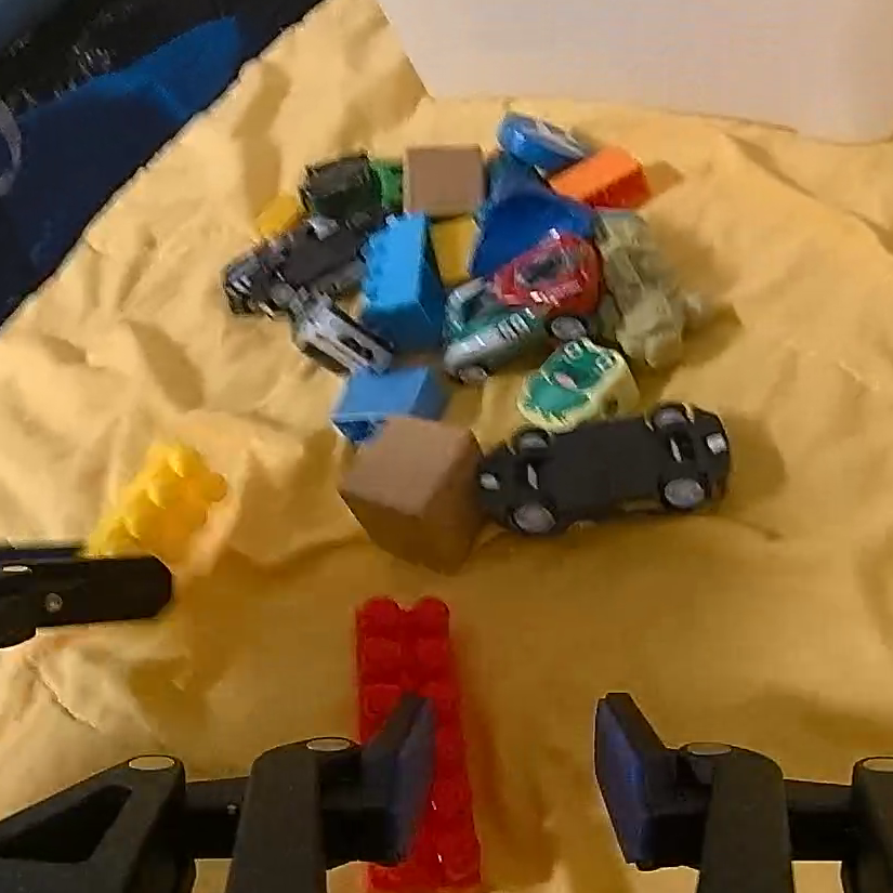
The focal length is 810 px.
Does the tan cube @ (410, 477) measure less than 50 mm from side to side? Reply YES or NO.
YES.
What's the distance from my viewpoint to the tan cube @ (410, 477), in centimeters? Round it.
About 21 cm from the camera.
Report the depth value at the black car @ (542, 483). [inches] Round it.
8 in from the camera.
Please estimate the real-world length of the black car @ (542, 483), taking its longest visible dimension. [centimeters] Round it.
It comes to about 7 cm.
